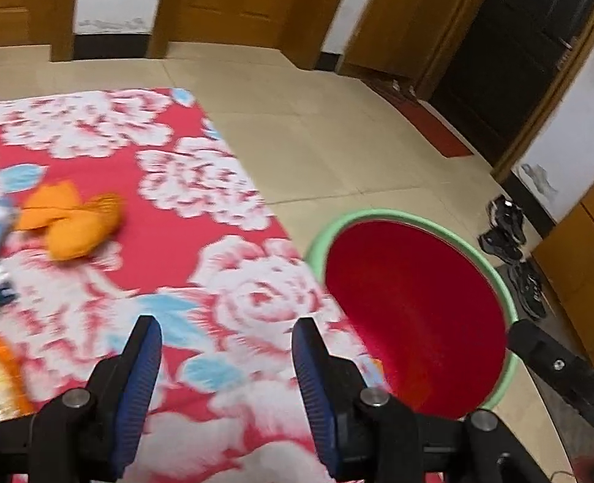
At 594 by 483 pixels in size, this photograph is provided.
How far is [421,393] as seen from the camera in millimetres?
463

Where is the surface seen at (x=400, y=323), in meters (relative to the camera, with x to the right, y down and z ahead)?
(0.149, 0.114, 0.510)

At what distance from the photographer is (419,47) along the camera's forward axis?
2243mm

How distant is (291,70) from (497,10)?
1.556 meters

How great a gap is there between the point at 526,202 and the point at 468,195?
566 millimetres

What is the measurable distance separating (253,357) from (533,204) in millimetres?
2321

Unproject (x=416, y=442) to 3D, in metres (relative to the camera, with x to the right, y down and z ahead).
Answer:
(0.026, 0.040, 0.067)

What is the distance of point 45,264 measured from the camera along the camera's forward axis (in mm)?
190

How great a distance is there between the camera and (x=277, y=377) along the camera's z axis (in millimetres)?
208

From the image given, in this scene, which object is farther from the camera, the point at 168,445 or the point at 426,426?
the point at 168,445

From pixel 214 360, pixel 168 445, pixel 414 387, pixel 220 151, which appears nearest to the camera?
pixel 168 445

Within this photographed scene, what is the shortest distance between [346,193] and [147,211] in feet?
3.801

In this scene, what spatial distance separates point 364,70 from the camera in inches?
88.11

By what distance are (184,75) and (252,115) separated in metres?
0.377

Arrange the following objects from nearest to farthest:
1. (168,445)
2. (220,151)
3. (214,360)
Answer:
(168,445)
(214,360)
(220,151)

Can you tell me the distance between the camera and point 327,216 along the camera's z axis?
1232 mm

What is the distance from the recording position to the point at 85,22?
3.922ft

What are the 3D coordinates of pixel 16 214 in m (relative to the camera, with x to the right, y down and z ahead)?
(-0.177, -0.017, 0.191)

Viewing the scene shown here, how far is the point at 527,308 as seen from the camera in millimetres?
1335

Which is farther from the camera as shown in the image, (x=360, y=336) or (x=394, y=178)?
(x=394, y=178)

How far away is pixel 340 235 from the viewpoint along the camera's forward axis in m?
0.369

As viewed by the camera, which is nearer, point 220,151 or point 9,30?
point 220,151

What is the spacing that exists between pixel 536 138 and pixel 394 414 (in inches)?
94.23
